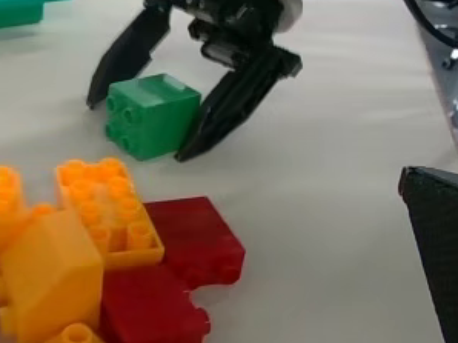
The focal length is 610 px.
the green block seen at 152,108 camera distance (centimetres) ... 31.3
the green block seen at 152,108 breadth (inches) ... 1.9
